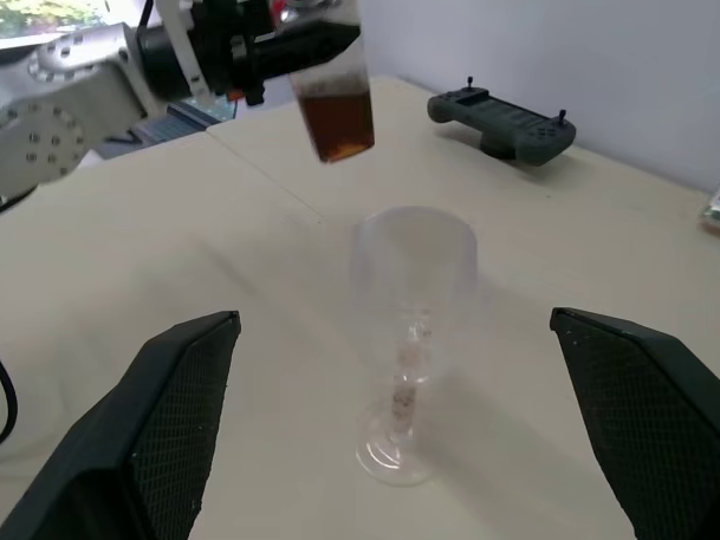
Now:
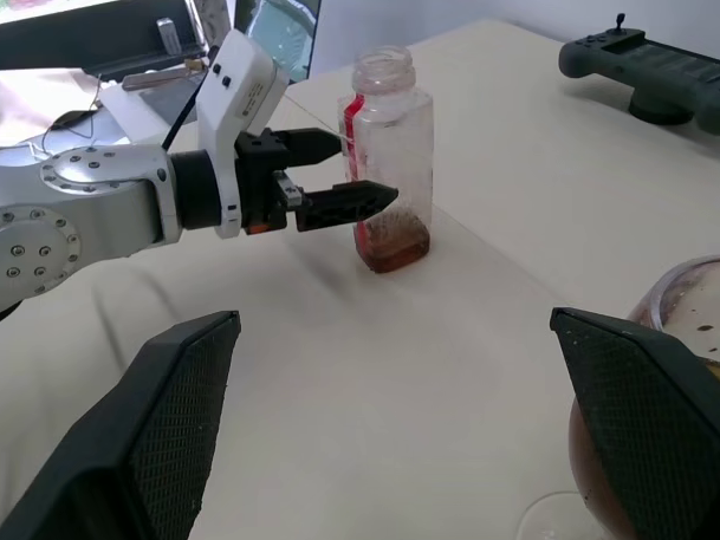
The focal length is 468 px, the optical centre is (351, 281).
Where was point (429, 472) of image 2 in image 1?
[304, 396]
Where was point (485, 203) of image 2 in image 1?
[364, 217]
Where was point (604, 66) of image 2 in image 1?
[458, 115]
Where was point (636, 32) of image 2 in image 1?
[482, 90]
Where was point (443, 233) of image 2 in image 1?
[330, 239]
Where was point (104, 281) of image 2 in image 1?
[50, 283]
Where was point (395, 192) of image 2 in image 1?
moved
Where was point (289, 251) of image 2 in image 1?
[207, 255]
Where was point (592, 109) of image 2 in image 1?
[454, 147]
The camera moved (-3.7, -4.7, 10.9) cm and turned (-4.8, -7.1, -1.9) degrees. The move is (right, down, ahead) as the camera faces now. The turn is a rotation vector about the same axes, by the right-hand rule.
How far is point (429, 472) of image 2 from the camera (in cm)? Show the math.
Same point in image 1: (304, 396)
Lens distortion: small
With the camera's turn undone = (304, 396) rotated by (4.8, 7.1, 1.9) degrees = (359, 354)
Disparity in y = 354 − 472 = -118 px
Pixels from centre = 354 − 281 = 73 px
Depth = (focal length × move down − pixels from centre × move ahead) ÷ disparity = (468 × (-4.7) − 73 × 10.9) ÷ (-118) = (-2199.6 − 795.7) ÷ (-118) = -2995.3 ÷ (-118) = 25.4 cm
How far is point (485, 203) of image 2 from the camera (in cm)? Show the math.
Same point in image 1: (364, 217)
Lens distortion: small
With the camera's turn undone = (364, 217) rotated by (4.8, 7.1, 1.9) degrees = (426, 177)
Disparity in x = 426 − 485 = -59 px
Pixels from centre = 426 − 351 = 75 px
Depth = (focal length × move right − pixels from centre × move ahead) ÷ disparity = (468 × (-3.7) − 75 × 10.9) ÷ (-59) = (-1731.6 − 817.5) ÷ (-59) = -2549.1 ÷ (-59) = 43.2 cm
